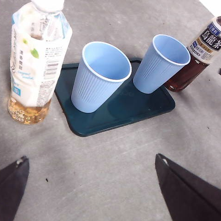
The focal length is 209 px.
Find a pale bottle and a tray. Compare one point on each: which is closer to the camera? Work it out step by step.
Pale bottle: at (38, 60), depth ≈ 22.9 cm
Tray: at (126, 111), depth ≈ 42.8 cm
Comparison: 22.9 < 42.8
Closer: pale bottle
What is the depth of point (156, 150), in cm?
40.6
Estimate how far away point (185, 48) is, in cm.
42.8
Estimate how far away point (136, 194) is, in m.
0.342
